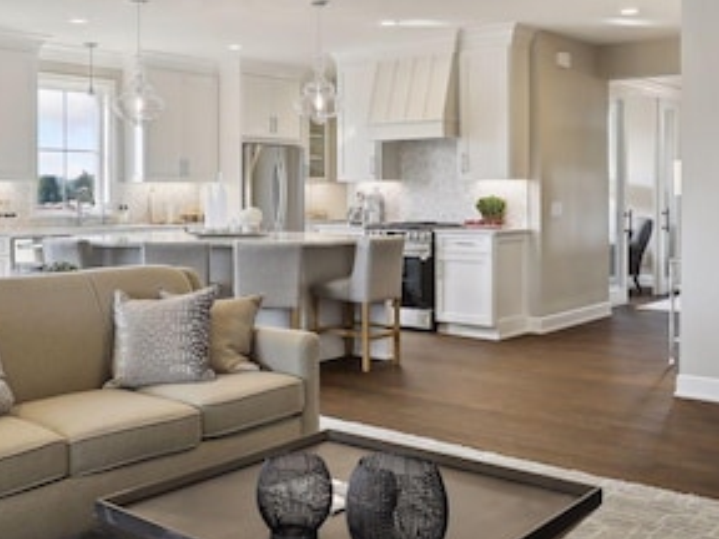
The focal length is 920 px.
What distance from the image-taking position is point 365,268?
622 centimetres

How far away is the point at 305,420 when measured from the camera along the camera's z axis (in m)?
3.89

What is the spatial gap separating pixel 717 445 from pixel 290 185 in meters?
6.10

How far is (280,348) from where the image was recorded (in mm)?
3923

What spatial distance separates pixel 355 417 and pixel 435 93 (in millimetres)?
4093

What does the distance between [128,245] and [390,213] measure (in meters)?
3.77

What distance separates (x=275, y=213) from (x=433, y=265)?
7.46 ft

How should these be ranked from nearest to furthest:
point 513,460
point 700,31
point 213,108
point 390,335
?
point 513,460, point 700,31, point 390,335, point 213,108

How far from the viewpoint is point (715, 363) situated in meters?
5.70

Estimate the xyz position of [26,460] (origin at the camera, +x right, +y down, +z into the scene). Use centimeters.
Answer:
(-102, 58, 279)

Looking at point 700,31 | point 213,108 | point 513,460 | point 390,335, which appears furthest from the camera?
point 213,108

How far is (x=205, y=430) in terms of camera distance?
342 centimetres

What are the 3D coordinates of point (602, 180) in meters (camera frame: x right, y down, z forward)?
(2.37, -0.89, 9.35)

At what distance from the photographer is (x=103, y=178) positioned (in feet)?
29.0

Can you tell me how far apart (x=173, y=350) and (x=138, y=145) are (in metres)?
5.62

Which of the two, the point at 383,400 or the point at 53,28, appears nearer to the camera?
the point at 383,400

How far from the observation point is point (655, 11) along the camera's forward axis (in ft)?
24.0

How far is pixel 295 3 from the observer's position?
21.9 ft

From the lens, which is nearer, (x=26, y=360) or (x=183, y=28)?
(x=26, y=360)

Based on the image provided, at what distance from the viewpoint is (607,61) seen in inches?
361

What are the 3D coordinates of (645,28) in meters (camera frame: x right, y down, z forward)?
(2.46, -2.10, 8.19)

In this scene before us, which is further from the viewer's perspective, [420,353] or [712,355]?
[420,353]

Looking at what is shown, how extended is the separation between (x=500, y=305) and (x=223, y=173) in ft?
10.9
